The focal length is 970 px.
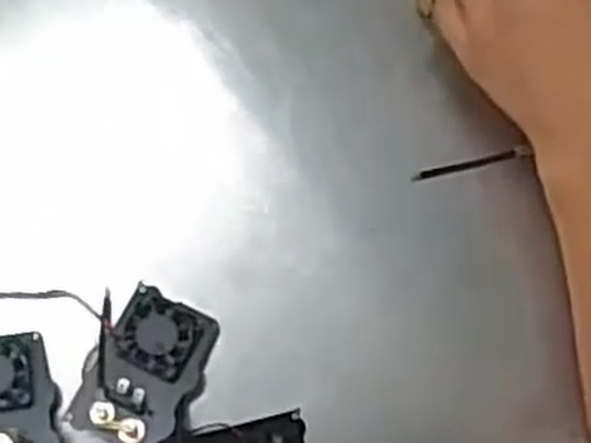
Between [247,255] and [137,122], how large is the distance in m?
0.103

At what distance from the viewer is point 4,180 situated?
22.05 inches

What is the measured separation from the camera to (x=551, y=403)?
22.67 inches

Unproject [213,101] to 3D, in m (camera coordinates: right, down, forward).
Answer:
(-0.050, -0.070, 0.574)

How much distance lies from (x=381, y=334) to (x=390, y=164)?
3.86 inches

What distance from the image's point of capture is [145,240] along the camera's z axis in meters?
0.562

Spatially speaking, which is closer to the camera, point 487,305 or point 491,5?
point 491,5

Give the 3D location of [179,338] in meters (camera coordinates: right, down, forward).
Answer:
(-0.065, 0.065, 0.535)

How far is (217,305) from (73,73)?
164 millimetres

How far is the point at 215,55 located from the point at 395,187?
0.130 m

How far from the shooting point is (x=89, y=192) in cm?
56.4

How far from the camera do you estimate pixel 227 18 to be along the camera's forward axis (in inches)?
23.03

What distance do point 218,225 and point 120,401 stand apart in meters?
0.117

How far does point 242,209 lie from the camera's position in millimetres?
568

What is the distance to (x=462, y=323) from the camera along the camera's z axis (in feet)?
1.886

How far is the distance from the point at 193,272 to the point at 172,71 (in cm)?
12.0

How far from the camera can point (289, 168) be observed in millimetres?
572

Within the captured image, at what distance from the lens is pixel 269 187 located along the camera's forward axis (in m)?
0.570

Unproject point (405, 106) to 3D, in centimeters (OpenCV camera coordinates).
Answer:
(6.0, -6.5, 57.8)
